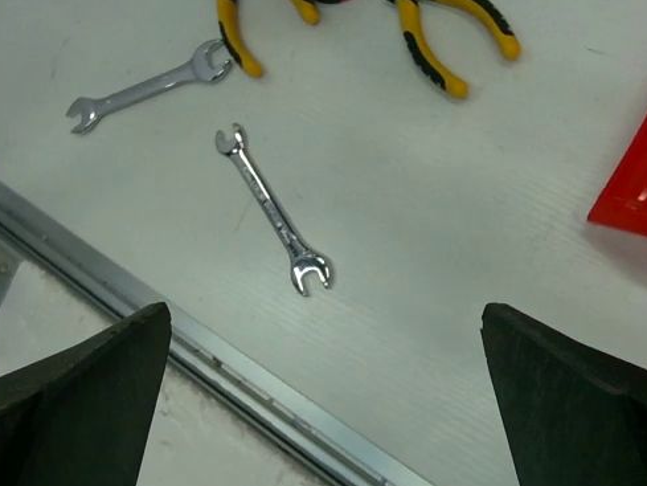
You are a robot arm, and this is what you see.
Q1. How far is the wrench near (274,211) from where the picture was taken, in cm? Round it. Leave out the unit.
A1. 37

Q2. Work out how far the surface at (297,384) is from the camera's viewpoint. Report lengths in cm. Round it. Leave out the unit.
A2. 35

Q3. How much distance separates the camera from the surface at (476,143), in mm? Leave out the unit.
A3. 320

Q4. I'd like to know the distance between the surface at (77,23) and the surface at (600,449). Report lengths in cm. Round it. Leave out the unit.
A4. 54

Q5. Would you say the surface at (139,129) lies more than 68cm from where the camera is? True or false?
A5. False

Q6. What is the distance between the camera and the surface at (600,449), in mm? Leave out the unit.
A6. 85

